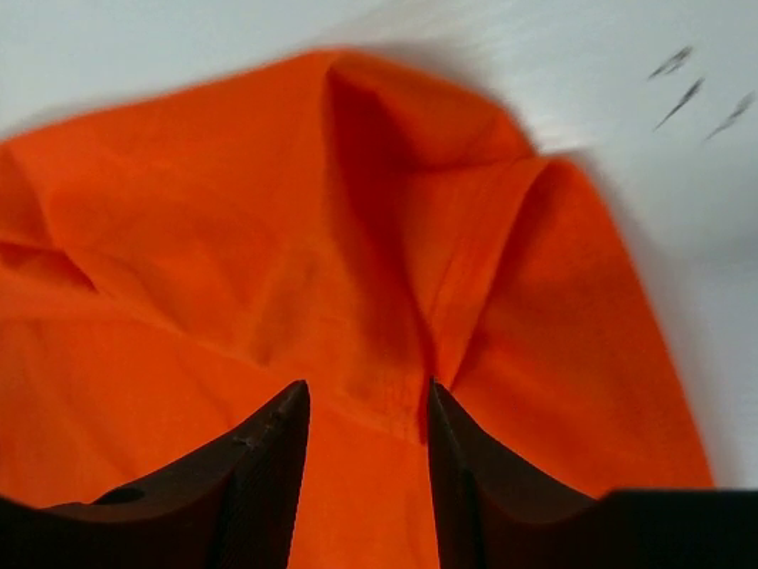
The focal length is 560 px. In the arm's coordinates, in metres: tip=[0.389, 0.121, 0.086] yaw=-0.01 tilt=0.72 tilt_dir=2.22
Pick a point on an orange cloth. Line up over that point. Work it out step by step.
Orange cloth: at (361, 342)
Spot straight below the gripper: (454, 329)
Offset right in the picture ≈ -0.029 m
Offset up in the picture ≈ -0.005 m
Picture right, in the arm's axes = (cos(yaw), sin(yaw)) = (cos(-0.01), sin(-0.01)) = (1.000, -0.010)
Picture up, in the arm's axes = (-sin(yaw), cos(yaw)) = (0.010, 1.000)
Move = offset right × picture right + offset up × picture up = -0.029 × (1.000, -0.010) + (-0.005) × (0.010, 1.000) = (-0.029, -0.005) m
New position = tip + move = (0.389, 0.121) + (-0.029, -0.005) = (0.360, 0.116) m
Distance to move = √((-0.029)² + (-0.005)²) = 0.029 m
Lined up already (within 0.02 m)? 0.029 ≥ 0.02, so no
